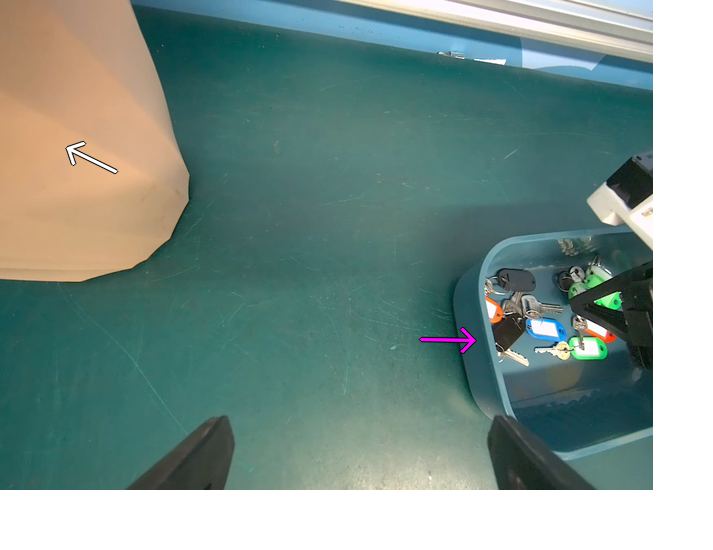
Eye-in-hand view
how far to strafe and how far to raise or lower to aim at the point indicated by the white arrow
Left 12.0 centimeters, up 7.5 centimeters
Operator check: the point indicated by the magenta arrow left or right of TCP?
Right
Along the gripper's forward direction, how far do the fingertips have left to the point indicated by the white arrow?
5.7 centimeters
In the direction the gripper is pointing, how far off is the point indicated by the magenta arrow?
11.8 centimeters
